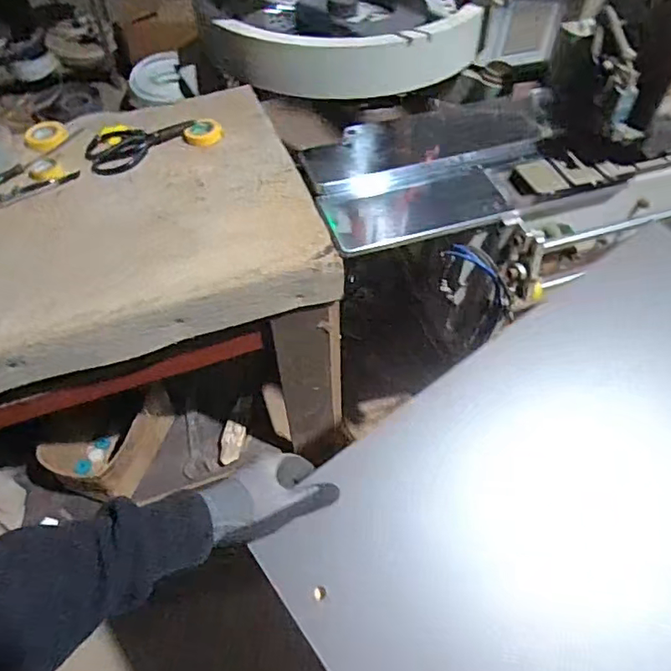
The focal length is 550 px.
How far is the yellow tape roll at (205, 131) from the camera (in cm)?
97.4
